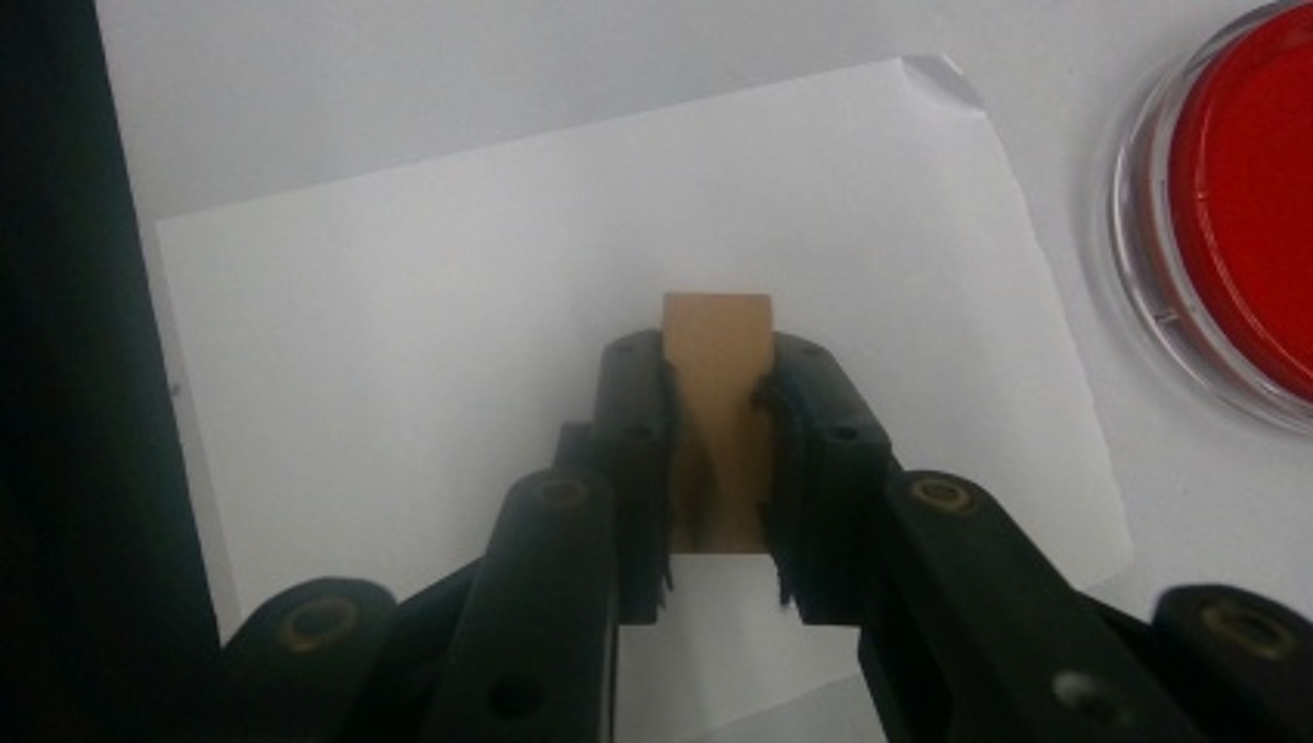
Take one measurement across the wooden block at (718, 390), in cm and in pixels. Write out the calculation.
True span: about 3.5 cm
Edge pixels: (718, 295), (718, 552)
Span in pixels = 552 - 295 = 257 px
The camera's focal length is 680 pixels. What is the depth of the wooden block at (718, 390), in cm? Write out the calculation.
Distance = focal length * true span / span in pixels = 680 * 3.5 / 257 = 9.3 cm
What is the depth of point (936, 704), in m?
0.061
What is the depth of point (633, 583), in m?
0.078
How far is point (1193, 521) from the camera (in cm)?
12.1
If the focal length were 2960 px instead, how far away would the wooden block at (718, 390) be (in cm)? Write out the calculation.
Distance = focal length * true span / span in pixels = 2960 * 3.5 / 257 = 40.3 cm
